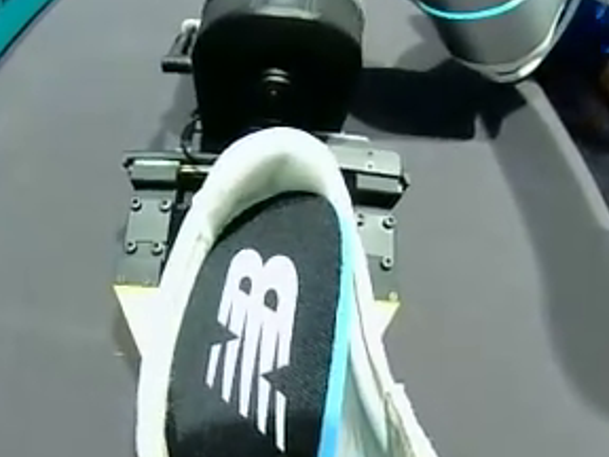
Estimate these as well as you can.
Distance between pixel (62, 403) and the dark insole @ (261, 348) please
130 millimetres
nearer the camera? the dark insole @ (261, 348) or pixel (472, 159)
the dark insole @ (261, 348)
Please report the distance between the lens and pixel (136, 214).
194 millimetres
